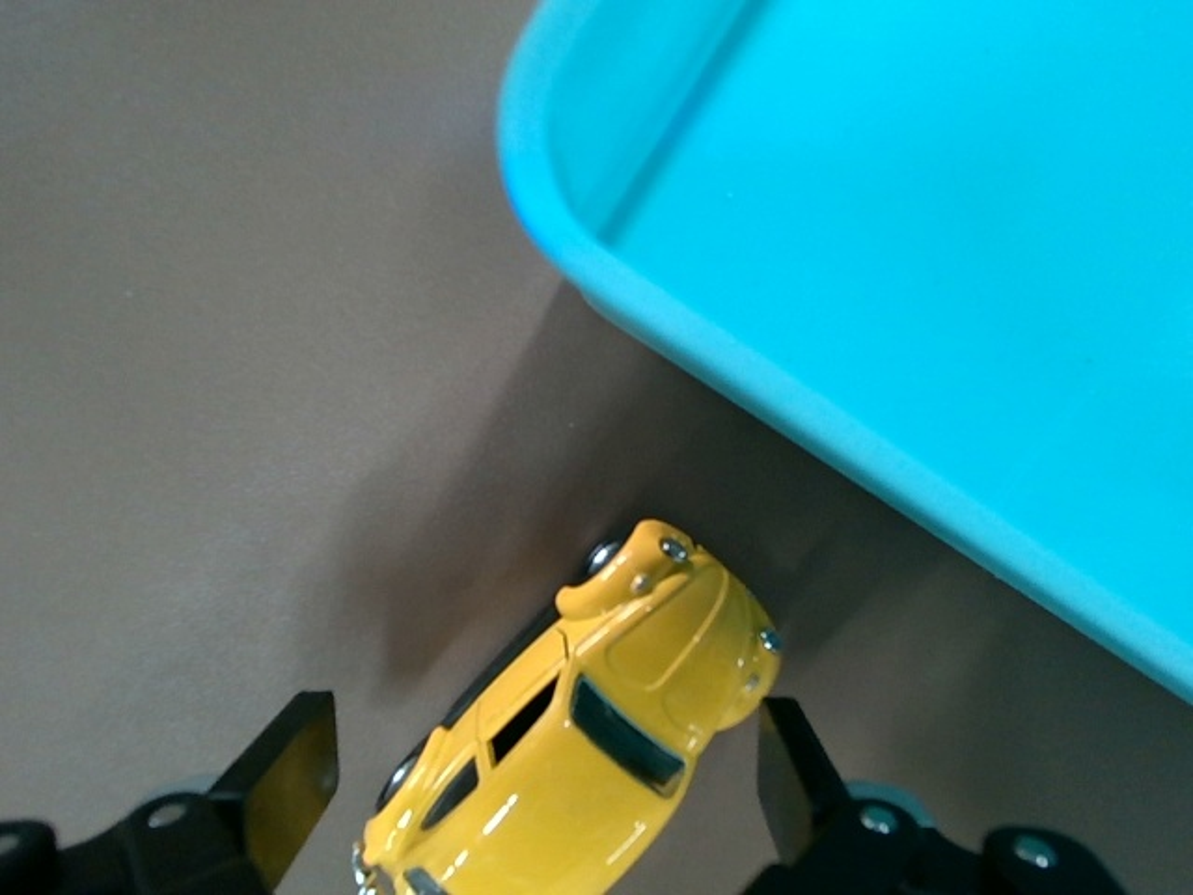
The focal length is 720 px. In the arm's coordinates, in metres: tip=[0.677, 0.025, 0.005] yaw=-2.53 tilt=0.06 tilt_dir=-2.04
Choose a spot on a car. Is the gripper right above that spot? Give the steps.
Car: pixel (580, 746)
Spot straight below the gripper: (553, 713)
Offset right in the image ≈ 0.006 m
Offset up in the image ≈ 0.005 m, after correcting for the viewing angle (in raw pixels, the point is below the landing spot)
Image right, in the arm's axes = (cos(yaw), sin(yaw)) = (cos(-2.53), sin(-2.53)) = (-0.819, -0.574)
Image up, in the arm's axes = (-sin(yaw), cos(yaw)) = (0.574, -0.819)
Move = offset right × image right + offset up × image up = 0.006 × (-0.819, -0.574) + 0.005 × (0.574, -0.819) = (-0.002, -0.008) m
Target = tip + move = (0.677, 0.025) + (-0.002, -0.008) = (0.675, 0.017) m
Length of the move = √((-0.002)² + (-0.008)²) = 0.008 m
Lined up (within 0.02 m)? 0.008 < 0.02, so yes
